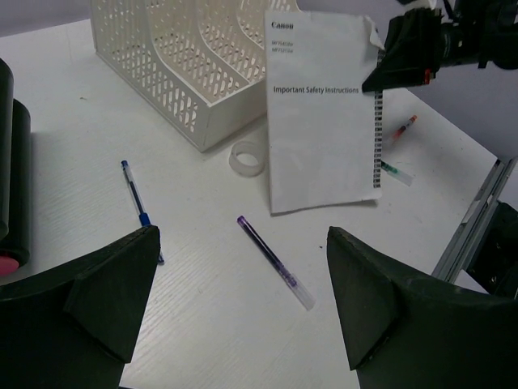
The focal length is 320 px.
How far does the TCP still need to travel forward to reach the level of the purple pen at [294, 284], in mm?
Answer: 84
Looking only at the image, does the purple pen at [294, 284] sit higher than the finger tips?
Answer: no
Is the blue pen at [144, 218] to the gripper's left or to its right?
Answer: left
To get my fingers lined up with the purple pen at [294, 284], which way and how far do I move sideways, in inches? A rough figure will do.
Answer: 2 right
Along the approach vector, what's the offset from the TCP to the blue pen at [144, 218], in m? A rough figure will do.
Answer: 0.14
